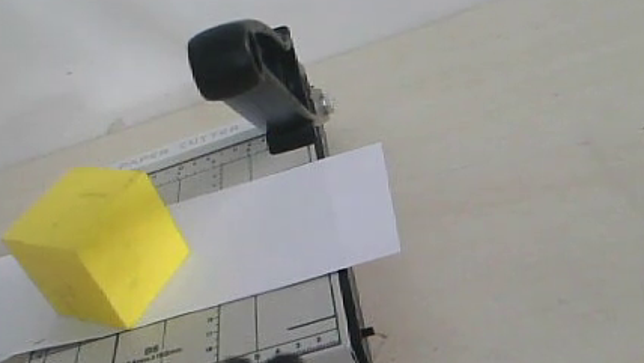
Checking: how far is the paper from my camera right now? Measure in m. Roughly is fine.
0.41

I'm wondering whether the cube is less wide than 0.05 m. Answer yes or no.
no

